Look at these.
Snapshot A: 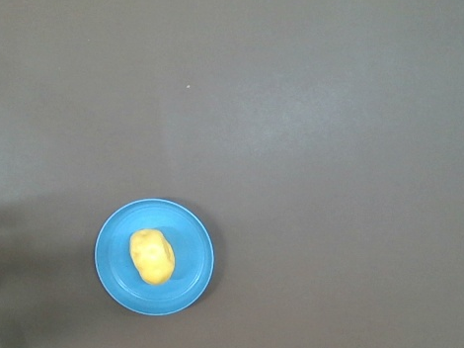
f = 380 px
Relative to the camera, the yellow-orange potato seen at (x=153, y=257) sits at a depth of 23.1 in.
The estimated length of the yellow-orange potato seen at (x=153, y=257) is 3.5 in.
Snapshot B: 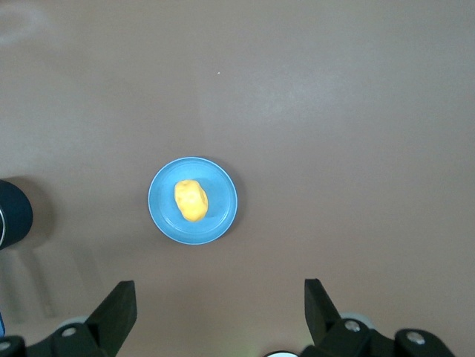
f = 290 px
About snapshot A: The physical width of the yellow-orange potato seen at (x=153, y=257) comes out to 2.5 in.
